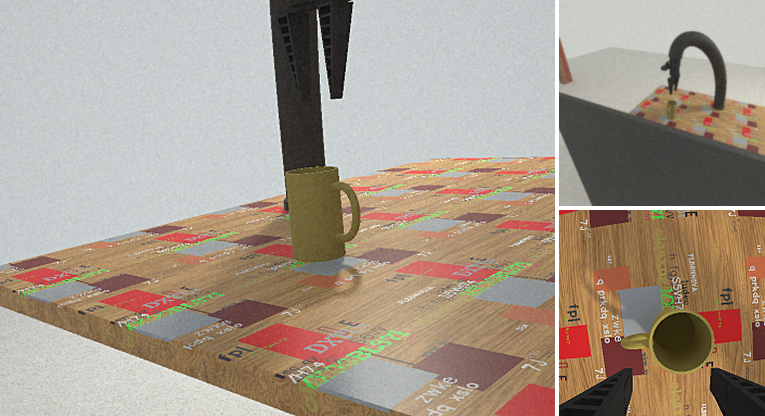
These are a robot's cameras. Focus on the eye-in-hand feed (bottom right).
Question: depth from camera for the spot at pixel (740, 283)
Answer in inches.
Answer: 13.3 inches

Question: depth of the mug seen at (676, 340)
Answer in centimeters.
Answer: 33.5 centimeters

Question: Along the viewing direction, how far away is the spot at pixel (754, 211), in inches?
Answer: 13.2 inches

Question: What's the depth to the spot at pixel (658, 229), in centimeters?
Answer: 33.3 centimeters

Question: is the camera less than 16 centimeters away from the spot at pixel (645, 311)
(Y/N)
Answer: N

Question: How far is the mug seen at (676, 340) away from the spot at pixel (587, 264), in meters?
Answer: 0.179 meters

